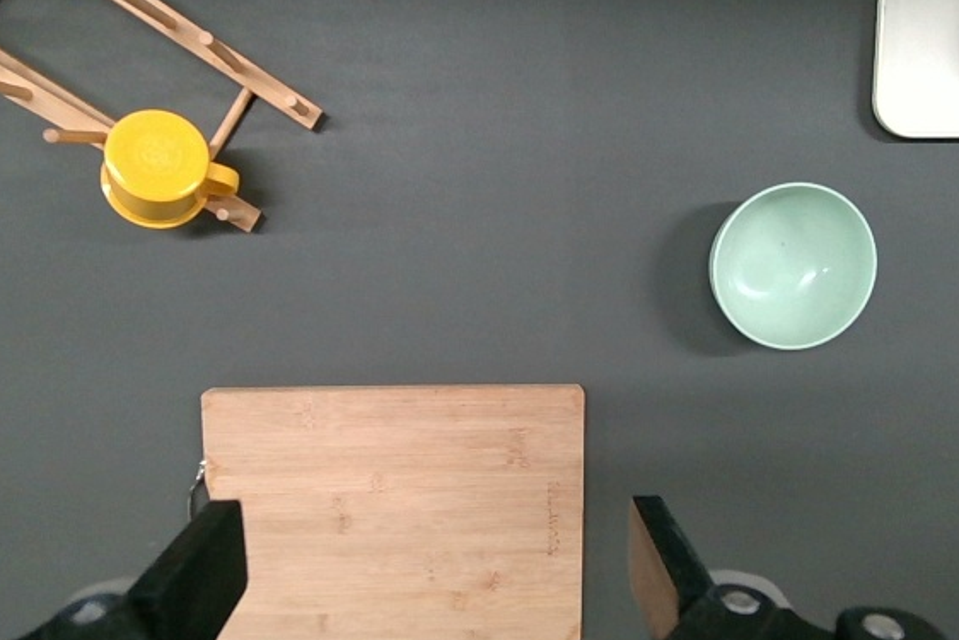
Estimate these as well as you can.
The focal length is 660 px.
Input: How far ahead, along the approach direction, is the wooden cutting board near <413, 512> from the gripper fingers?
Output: About 407 millimeters
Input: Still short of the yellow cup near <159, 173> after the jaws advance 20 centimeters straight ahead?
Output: Yes
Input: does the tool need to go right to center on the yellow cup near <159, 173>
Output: No
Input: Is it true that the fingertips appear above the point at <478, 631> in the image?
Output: Yes
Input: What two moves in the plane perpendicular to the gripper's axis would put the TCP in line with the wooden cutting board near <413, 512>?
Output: Left by 50 millimeters, down by 171 millimeters
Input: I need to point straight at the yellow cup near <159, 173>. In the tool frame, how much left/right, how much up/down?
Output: Left by 215 millimeters, up by 118 millimeters
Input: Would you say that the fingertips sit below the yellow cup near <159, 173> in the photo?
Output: Yes
